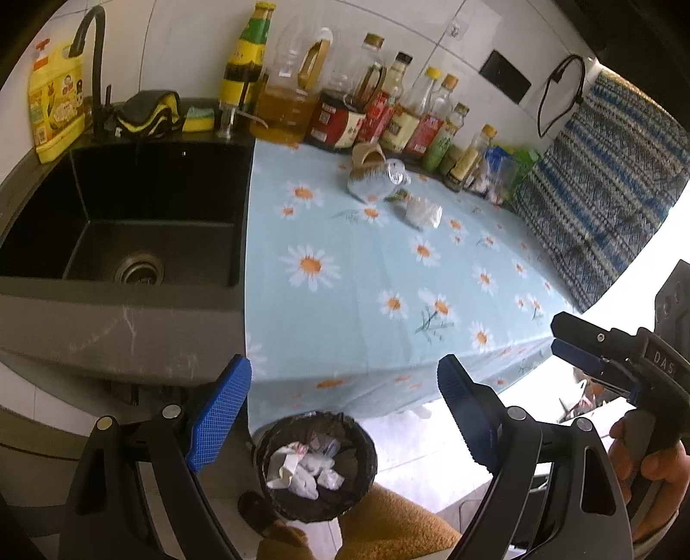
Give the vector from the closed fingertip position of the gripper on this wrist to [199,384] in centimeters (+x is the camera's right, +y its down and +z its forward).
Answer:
(-12.0, 4.4, 5.3)

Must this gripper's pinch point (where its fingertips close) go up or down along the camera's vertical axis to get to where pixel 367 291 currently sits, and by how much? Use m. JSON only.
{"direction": "up", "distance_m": 0.030}

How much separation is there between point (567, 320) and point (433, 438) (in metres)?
1.255

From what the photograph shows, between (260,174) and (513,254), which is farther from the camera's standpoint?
(513,254)

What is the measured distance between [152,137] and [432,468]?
1.530m

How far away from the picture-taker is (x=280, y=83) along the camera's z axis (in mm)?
339

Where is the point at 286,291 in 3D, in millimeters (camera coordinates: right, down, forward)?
(-59, 4, 258)

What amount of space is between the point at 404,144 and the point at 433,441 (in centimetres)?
126.1

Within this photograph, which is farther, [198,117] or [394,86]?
[394,86]

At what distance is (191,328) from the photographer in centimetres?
20.0

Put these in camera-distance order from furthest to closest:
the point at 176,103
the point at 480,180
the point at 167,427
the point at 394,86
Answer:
the point at 480,180, the point at 394,86, the point at 176,103, the point at 167,427

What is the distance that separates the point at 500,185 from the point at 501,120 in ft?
0.662

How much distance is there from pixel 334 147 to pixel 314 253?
0.938ft

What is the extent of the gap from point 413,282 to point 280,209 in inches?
7.71

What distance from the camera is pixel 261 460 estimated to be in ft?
1.315

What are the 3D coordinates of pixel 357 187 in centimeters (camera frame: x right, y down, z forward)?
(1.7, -15.3, 38.6)

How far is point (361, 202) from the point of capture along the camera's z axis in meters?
0.403

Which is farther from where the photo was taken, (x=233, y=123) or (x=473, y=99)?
(x=473, y=99)

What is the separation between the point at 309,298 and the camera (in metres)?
0.264

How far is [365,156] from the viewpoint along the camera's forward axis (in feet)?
1.371

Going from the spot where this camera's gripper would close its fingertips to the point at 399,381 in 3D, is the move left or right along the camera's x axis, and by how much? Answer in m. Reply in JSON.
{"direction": "right", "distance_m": 0.067}

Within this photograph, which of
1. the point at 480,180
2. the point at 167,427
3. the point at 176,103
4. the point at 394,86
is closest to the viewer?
the point at 167,427

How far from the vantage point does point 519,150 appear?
2.049 ft

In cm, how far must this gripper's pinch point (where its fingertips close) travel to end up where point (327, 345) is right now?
11.4

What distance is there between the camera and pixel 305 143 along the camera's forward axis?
0.463 metres

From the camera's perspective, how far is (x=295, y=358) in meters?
0.223

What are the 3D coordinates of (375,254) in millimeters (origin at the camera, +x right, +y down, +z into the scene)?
(37, -43, 340)
